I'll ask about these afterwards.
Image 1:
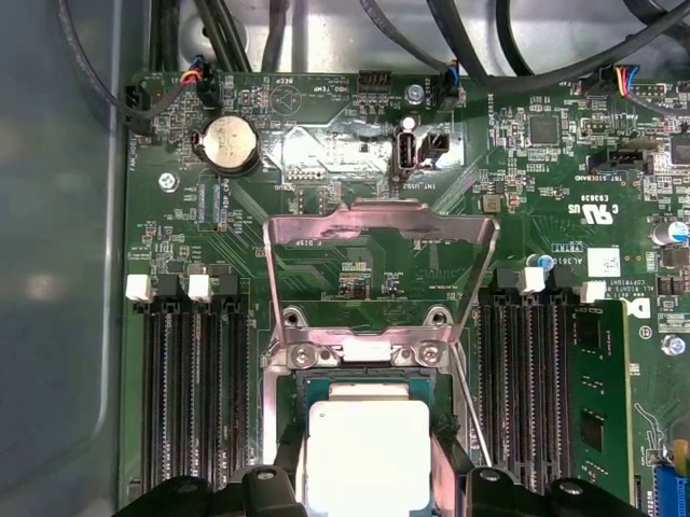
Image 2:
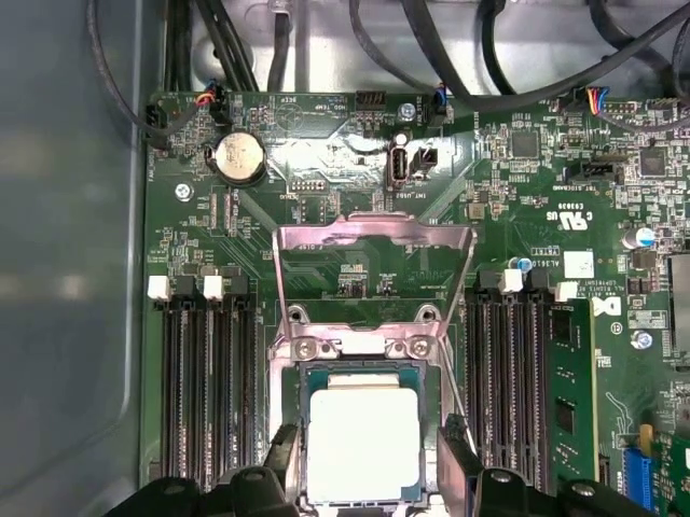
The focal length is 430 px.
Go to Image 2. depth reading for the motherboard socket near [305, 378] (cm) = 17
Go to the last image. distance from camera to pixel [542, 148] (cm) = 19
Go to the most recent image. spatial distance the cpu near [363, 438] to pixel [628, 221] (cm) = 15
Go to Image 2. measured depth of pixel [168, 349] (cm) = 17
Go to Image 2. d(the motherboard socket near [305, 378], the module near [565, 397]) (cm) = 10
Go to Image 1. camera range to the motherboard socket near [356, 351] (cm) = 16
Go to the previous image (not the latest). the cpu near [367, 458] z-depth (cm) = 15
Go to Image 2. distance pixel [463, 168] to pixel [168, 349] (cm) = 14
